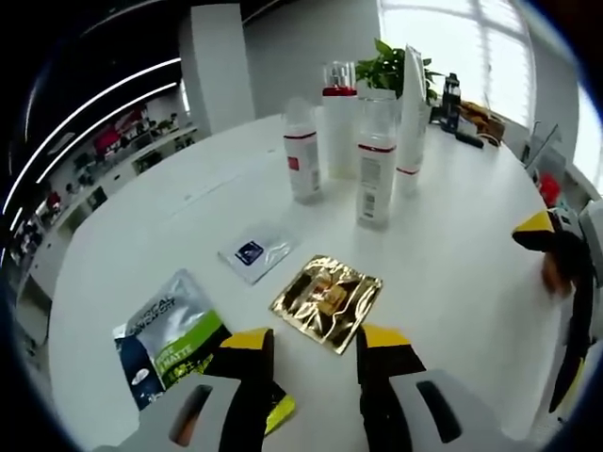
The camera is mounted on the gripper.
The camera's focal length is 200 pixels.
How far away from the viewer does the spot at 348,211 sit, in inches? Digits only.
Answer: 8.5
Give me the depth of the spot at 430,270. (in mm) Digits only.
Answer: 149
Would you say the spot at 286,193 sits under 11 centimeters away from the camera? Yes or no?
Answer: No
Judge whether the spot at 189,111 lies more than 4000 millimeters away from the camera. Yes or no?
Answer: No
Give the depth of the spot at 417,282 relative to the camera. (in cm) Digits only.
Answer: 14.2
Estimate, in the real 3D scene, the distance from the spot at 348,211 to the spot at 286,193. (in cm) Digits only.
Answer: 8.7
